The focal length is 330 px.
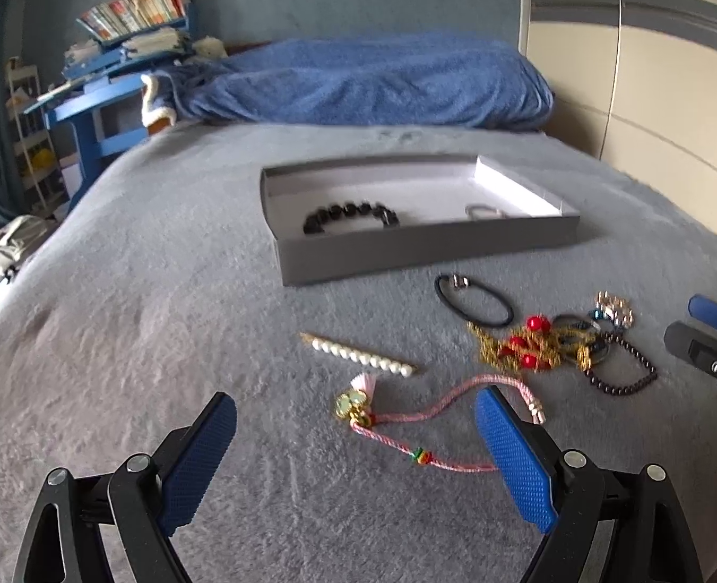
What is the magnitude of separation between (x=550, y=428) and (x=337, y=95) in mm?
1009

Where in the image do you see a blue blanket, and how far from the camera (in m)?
(372, 87), 0.875 m

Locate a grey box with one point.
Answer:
(425, 247)

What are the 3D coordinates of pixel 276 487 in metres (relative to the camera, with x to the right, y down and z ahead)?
(-0.033, 0.079, 0.113)

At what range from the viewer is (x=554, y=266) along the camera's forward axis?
0.835 feet

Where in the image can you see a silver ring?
(484, 211)

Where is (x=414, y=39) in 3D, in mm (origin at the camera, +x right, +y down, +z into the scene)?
(225, -1024, 1023)

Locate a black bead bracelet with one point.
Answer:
(350, 211)

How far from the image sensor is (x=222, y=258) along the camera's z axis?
0.831ft

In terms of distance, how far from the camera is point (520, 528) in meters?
0.093

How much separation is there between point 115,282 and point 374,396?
0.768ft

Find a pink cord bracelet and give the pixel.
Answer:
(425, 417)

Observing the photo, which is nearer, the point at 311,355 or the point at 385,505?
the point at 385,505

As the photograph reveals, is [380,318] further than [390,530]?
Yes

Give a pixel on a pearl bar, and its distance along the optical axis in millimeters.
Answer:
[364,356], 171 millimeters

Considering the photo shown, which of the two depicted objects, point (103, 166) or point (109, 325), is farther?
point (103, 166)

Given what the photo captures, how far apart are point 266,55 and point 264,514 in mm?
1382

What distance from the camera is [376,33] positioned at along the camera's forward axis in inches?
54.40

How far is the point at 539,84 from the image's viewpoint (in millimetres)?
866

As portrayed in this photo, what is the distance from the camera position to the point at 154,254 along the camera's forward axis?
0.259m

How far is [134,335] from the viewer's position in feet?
0.585

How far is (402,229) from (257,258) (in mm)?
117

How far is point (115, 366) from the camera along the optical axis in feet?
0.510
